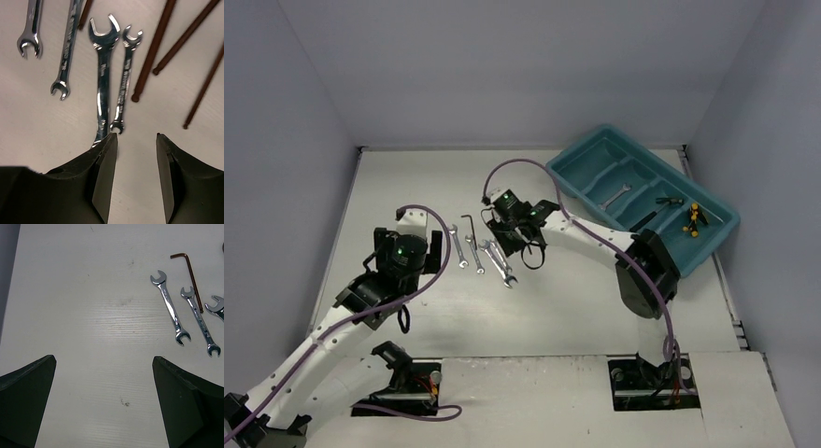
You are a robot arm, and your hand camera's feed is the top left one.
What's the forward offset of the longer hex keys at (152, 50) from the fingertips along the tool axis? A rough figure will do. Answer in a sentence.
The along-axis distance from the fingertips to the longer hex keys at (152, 50) works out to 9 centimetres.
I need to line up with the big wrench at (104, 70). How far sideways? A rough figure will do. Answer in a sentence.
Measured left/right from the fingertips, the big wrench at (104, 70) sits 4 centimetres left.
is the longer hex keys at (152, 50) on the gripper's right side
Yes.
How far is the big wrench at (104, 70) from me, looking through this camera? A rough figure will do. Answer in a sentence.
The big wrench at (104, 70) has a depth from the camera of 20 centimetres.
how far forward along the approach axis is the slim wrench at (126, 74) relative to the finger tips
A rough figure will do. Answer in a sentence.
The gripper's remaining advance to be level with the slim wrench at (126, 74) is 8 centimetres.
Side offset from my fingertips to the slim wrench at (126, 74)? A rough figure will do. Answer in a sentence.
Measured sideways from the fingers, the position of the slim wrench at (126, 74) is 1 centimetre left.
